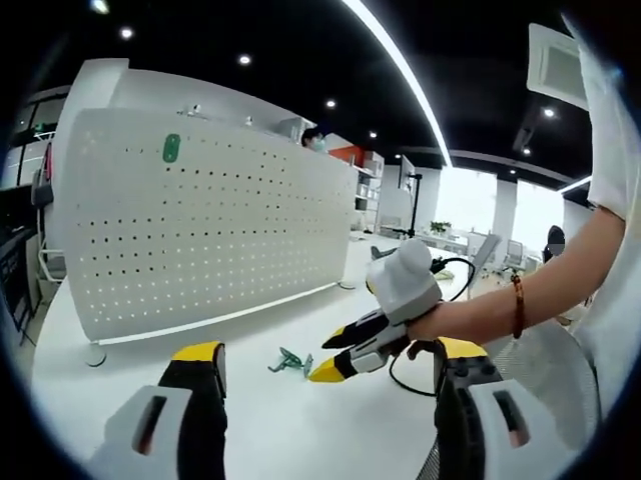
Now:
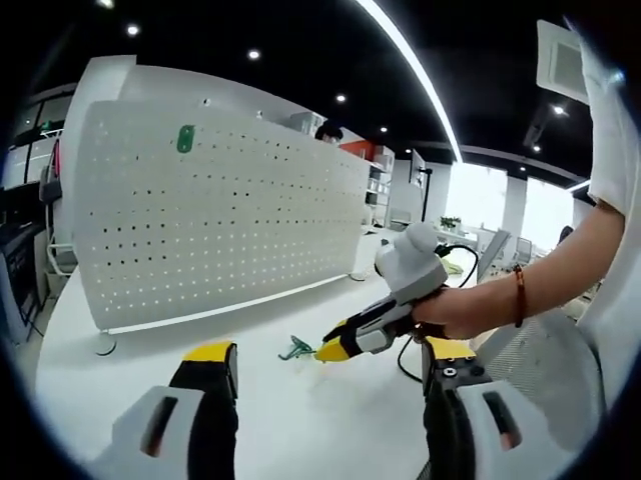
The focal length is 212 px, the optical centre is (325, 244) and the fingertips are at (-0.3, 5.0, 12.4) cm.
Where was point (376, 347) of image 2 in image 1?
[371, 368]
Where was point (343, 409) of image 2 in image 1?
[336, 419]
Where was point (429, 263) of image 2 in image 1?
[422, 284]
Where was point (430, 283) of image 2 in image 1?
[424, 304]
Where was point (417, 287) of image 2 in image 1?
[410, 308]
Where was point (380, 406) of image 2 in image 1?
[375, 415]
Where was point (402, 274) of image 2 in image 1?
[394, 296]
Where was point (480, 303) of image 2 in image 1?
[477, 318]
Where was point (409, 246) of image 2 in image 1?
[401, 268]
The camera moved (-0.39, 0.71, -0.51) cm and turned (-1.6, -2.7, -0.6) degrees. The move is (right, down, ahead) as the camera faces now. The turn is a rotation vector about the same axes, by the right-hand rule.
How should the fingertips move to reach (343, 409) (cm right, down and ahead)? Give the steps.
Match in image 1: (336, 419)
Lens distortion: too large to triangulate
Estimated depth ≈ 20.5 cm
Right of the camera ≈ 2.1 cm
Down from the camera ≈ 20.6 cm
From the fingertips = (right, down, depth) - fingertips = (2.1, 20.6, 20.5) - (-0.3, 5.0, 12.4) = (2.4, 15.6, 8.1) cm
Would the fingertips close on that exact spot? no
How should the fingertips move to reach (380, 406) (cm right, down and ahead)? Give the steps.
Match in image 1: (375, 415)
Lens distortion: too large to triangulate
Estimated depth ≈ 21.0 cm
Right of the camera ≈ 7.1 cm
Down from the camera ≈ 21.1 cm
From the fingertips = (right, down, depth) - fingertips = (7.1, 21.1, 21.0) - (-0.3, 5.0, 12.4) = (7.4, 16.1, 8.6) cm
Would the fingertips close on that exact spot? no
